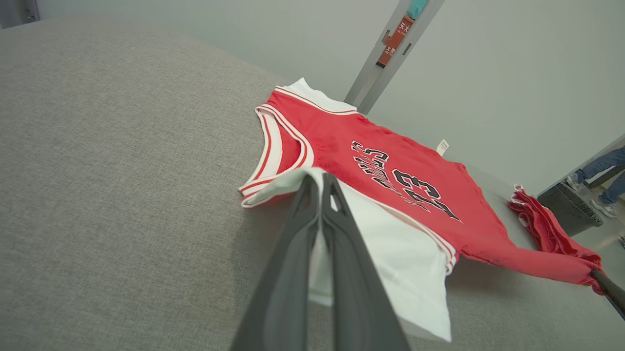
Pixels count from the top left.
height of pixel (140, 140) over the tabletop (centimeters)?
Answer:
Its height is 0.0 centimeters.
